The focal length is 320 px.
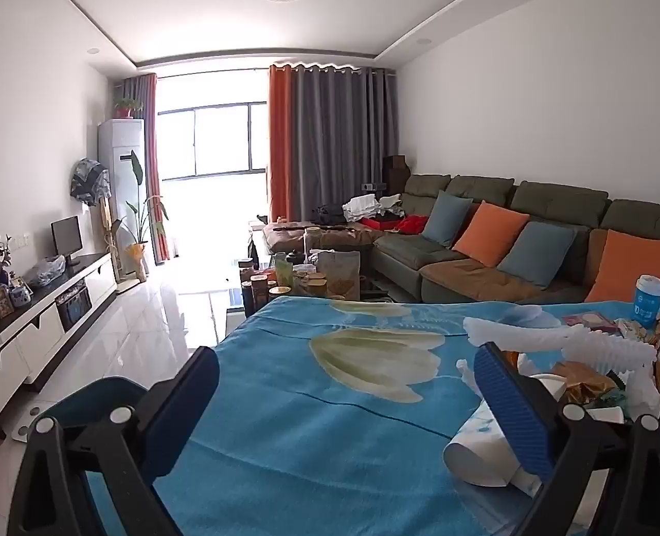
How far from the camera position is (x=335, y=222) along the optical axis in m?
3.01

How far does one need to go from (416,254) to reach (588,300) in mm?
1105

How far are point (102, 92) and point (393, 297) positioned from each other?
3.69 meters

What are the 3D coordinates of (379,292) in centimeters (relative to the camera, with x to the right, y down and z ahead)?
(21.6, 10.5, 136.2)

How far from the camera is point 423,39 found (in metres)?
2.46

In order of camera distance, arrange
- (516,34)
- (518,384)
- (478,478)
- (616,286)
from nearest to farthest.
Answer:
(518,384), (478,478), (616,286), (516,34)

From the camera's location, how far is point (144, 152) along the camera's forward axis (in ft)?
9.56

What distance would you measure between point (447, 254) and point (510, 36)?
183.9 centimetres

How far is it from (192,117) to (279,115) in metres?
1.11

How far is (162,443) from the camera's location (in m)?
0.07

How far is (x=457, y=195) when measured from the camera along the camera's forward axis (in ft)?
7.64

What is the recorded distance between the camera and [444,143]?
2.83m

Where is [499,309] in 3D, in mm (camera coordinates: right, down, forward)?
(259, 65, 434)

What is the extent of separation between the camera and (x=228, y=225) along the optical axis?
3794mm

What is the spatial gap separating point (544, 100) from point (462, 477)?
231.8 centimetres

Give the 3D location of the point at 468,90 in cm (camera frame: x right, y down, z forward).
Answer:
(122.6, -158.9, 231.9)

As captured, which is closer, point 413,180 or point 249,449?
point 249,449

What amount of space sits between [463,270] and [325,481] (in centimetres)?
163.8

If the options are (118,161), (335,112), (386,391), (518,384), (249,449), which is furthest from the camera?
(335,112)

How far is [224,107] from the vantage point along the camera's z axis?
336.4 centimetres

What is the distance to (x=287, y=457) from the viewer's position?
20.9 cm

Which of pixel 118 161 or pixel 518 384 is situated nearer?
pixel 518 384

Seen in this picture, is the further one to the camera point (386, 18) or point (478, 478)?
point (386, 18)
